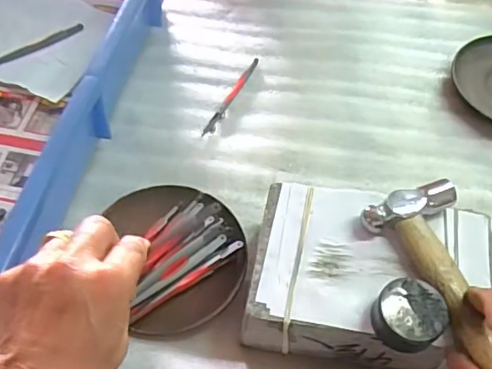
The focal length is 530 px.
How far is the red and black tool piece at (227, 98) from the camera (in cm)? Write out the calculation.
Edges: (258, 58), (204, 136)
Real span ≈ 8.4 cm
Apparent span = √((258 − 204)² + (136 − 58)²) = 95 px
Distance from the camera = focal length × real span ÷ apparent span = 530 × 8.4 ÷ 95 = 46.9 cm
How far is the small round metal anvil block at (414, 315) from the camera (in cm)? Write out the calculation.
Edges: (370, 315), (448, 315)
Real span ≈ 4.4 cm
Apparent span = 448 − 370 = 78 px
Distance from the camera = focal length × real span ÷ apparent span = 530 × 4.4 ÷ 78 = 29.9 cm
